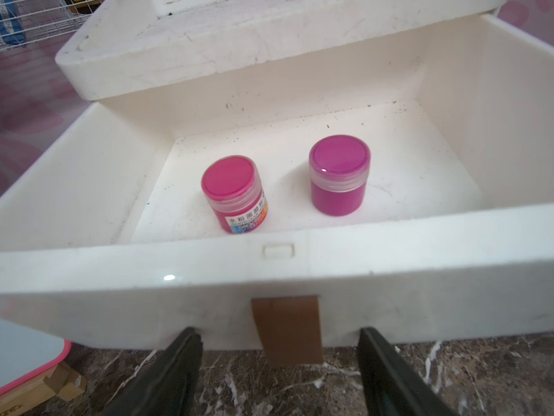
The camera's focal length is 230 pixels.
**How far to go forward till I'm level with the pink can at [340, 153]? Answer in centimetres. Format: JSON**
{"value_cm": 6.6}

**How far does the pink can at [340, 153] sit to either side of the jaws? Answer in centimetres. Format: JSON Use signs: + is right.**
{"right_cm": 3.4}

